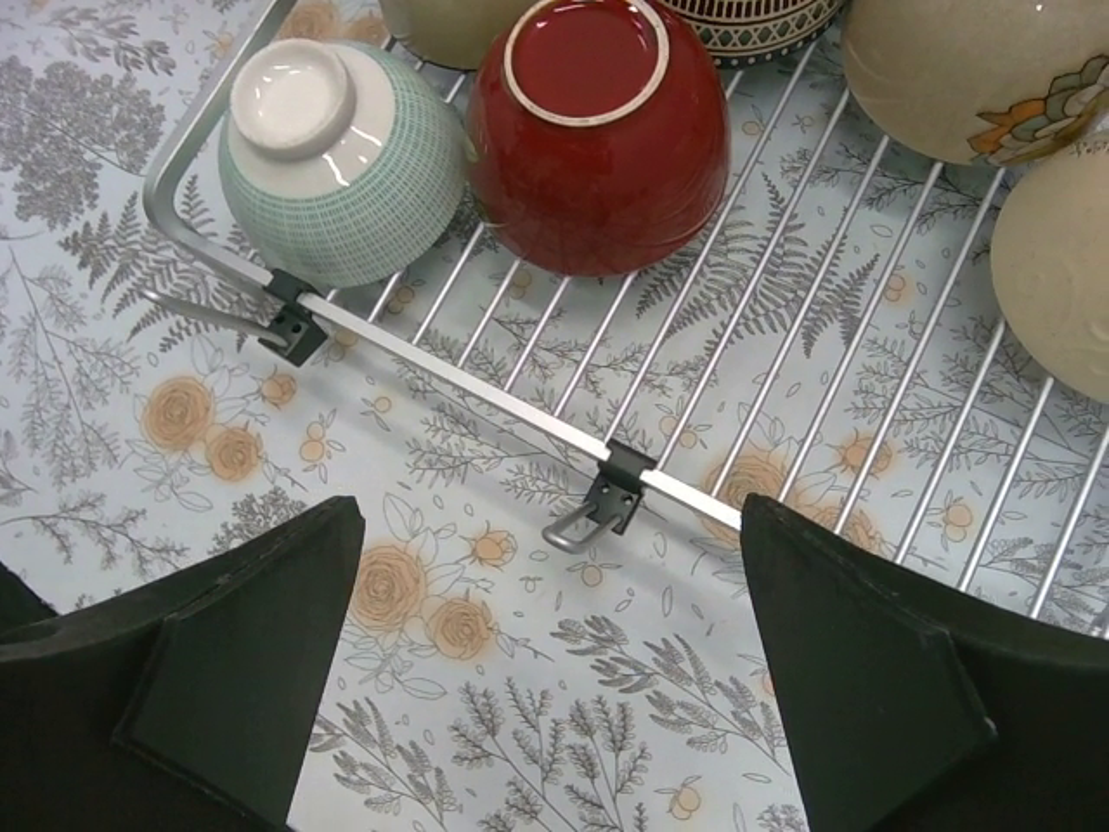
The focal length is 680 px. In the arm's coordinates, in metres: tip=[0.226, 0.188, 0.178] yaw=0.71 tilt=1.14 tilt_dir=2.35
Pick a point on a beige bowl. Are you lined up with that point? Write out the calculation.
Beige bowl: at (992, 82)
Where the gripper would land if lowered straight down: (606, 558)
Gap right in the image ≈ 0.149 m
Gap up in the image ≈ 0.163 m
Image right, in the arm's axes = (cos(yaw), sin(yaw)) = (cos(0.71), sin(0.71)) = (0.758, 0.652)
Image up, in the arm's axes = (-sin(yaw), cos(yaw)) = (-0.652, 0.758)
Move = gap right × image right + gap up × image up = 0.149 × (0.758, 0.652) + 0.163 × (-0.652, 0.758) = (0.007, 0.221) m
Target = tip + move = (0.226, 0.188) + (0.007, 0.221) = (0.233, 0.409) m
Length of the move = √(0.007² + 0.221²) = 0.221 m
Lined up (within 0.02 m)? 0.221 ≥ 0.02, so no
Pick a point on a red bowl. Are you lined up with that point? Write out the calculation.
Red bowl: at (598, 108)
Where the gripper would land if lowered straight down: (606, 558)
Gap right in the image ≈ 0.008 m
Gap up in the image ≈ 0.146 m
Image right, in the arm's axes = (cos(yaw), sin(yaw)) = (cos(0.71), sin(0.71)) = (0.758, 0.652)
Image up, in the arm's axes = (-sin(yaw), cos(yaw)) = (-0.652, 0.758)
Move = gap right × image right + gap up × image up = 0.008 × (0.758, 0.652) + 0.146 × (-0.652, 0.758) = (-0.089, 0.116) m
Target = tip + move = (0.226, 0.188) + (-0.089, 0.116) = (0.137, 0.304) m
Length of the move = √((-0.089)² + 0.116²) = 0.146 m
Lined up (within 0.02 m)? 0.146 ≥ 0.02, so no
